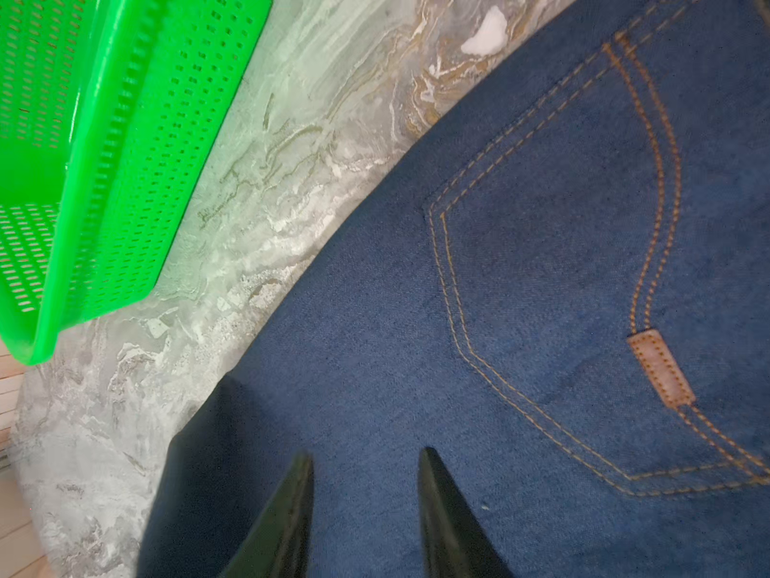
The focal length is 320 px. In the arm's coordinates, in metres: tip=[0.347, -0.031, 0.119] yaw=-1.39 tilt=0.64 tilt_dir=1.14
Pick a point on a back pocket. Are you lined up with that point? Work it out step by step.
Back pocket: at (546, 260)
Going straight down, the gripper lands at: (444, 369)
Error right in the image ~ 0.043 m
Error up in the image ~ 0.054 m
Image right, in the arm's axes = (cos(yaw), sin(yaw)) = (cos(-1.39), sin(-1.39)) = (0.180, -0.984)
Image up, in the arm's axes = (-sin(yaw), cos(yaw)) = (0.984, 0.180)
Move = error right * image right + error up * image up = 0.043 * (0.180, -0.984) + 0.054 * (0.984, 0.180) = (0.061, -0.033) m
Goal = tip + move = (0.347, -0.031) + (0.061, -0.033) = (0.408, -0.064) m
Length of the move = sqrt(0.061**2 + (-0.033)**2) = 0.069 m
Lined up (within 0.02 m)? 0.069 >= 0.02, so no
